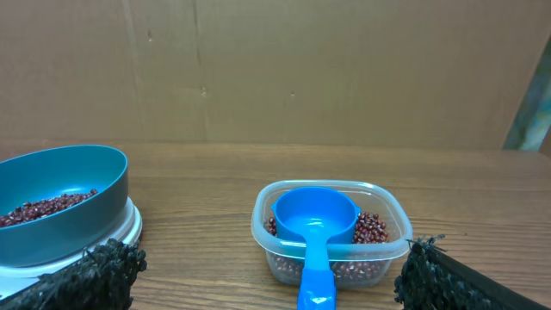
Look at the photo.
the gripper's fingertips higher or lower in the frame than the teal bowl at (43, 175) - Lower
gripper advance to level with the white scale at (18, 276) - 12.4 centimetres
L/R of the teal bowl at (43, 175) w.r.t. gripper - Left
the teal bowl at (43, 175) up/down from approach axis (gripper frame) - 10.4 centimetres down
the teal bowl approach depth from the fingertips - 24.2 centimetres
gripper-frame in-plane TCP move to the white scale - 25.1 centimetres left, then 15.3 centimetres down
